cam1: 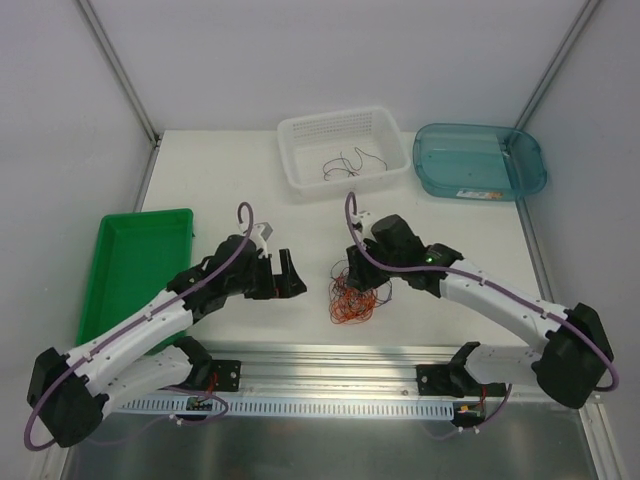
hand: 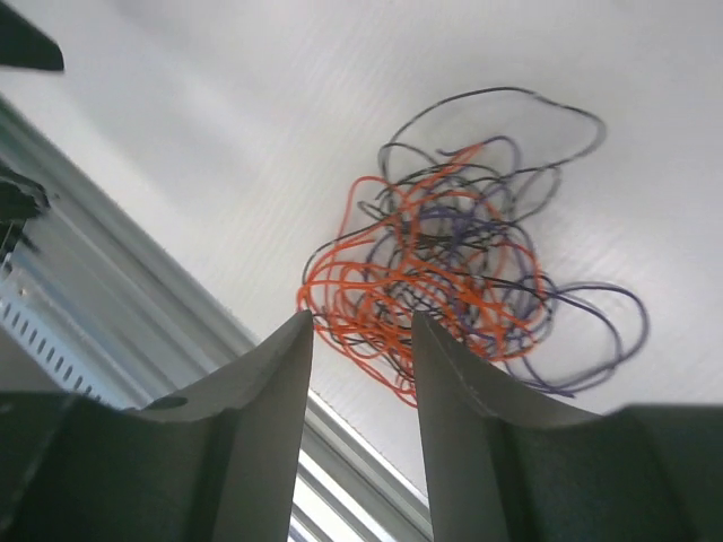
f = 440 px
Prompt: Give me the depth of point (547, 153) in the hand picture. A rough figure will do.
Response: 22 cm

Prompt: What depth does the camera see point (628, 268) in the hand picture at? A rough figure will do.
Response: 22 cm

